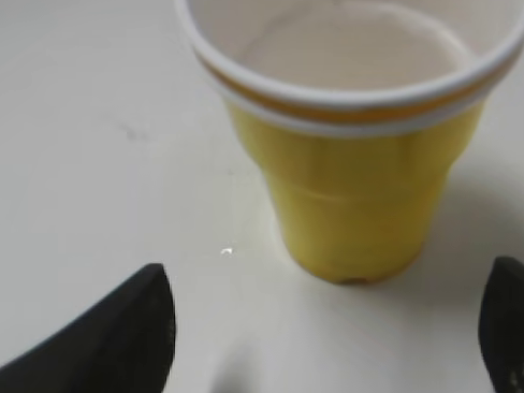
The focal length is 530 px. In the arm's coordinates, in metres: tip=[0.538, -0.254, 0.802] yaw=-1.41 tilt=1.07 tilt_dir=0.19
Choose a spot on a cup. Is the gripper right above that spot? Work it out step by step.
Cup: pixel (354, 173)
Going straight down, the gripper lands at: (335, 350)
Error right in the image ≈ 0.007 m
Error up in the image ≈ 0.011 m
Image right, in the arm's axes = (cos(yaw), sin(yaw)) = (cos(-1.41), sin(-1.41)) = (0.160, -0.987)
Image up, in the arm's axes = (-sin(yaw), cos(yaw)) = (0.987, 0.160)
Move = error right × image right + error up × image up = 0.007 × (0.160, -0.987) + 0.011 × (0.987, 0.160) = (0.012, -0.005) m
New position = tip + move = (0.538, -0.254) + (0.012, -0.005) = (0.550, -0.259) m
Distance to move = √(0.012² + (-0.005)²) = 0.013 m
Lined up (within 0.02 m)? 0.013 < 0.02, so yes
